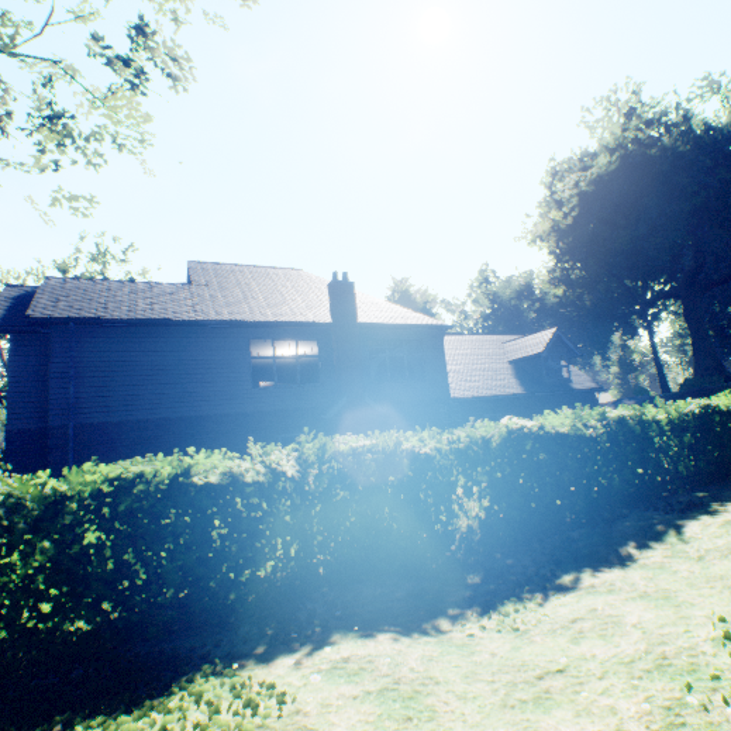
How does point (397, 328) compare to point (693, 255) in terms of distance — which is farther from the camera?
point (693, 255)

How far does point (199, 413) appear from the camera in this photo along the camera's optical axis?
53.8 feet

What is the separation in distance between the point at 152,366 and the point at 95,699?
12.6 metres

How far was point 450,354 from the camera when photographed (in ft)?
82.4

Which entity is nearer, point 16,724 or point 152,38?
point 16,724

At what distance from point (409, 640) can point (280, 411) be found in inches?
498

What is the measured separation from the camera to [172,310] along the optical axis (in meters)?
17.0

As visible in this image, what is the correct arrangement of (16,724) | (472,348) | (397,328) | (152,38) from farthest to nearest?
(472,348), (397,328), (152,38), (16,724)

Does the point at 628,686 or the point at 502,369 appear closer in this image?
the point at 628,686

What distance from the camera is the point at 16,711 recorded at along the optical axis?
193 inches

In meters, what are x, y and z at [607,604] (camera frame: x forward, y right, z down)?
(5.93, 3.23, 3.18)

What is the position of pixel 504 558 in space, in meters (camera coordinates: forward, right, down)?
(8.63, 2.69, 3.70)

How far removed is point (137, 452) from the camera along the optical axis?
15.4 metres

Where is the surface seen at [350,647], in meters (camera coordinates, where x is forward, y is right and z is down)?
(5.36, -0.17, 3.28)

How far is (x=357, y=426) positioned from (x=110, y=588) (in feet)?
40.4

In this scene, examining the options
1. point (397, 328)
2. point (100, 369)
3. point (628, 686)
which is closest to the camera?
point (628, 686)

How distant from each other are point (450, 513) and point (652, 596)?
349 centimetres

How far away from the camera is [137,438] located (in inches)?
610

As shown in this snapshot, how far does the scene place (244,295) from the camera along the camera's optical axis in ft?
64.5

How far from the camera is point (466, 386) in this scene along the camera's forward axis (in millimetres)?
21982

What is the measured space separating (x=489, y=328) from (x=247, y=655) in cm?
6806

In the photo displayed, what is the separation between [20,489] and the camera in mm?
6172

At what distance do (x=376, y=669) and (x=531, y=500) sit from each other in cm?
576
